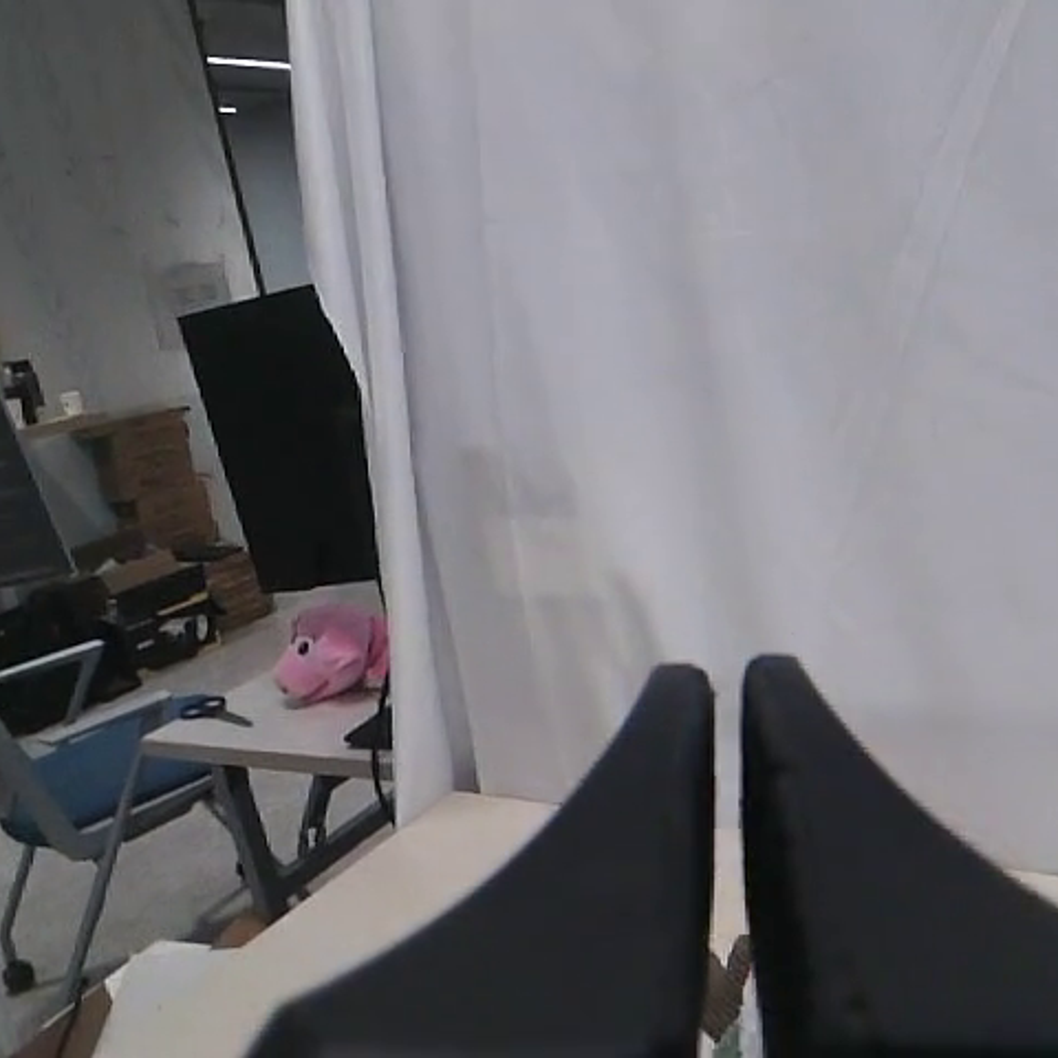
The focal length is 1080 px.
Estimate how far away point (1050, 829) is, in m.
0.836
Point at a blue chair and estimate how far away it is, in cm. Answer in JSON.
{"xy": [93, 794], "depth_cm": 198.1}
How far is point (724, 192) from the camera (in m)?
0.805
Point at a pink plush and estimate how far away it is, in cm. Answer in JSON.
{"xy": [333, 651], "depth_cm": 142.9}
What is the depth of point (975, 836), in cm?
86.8
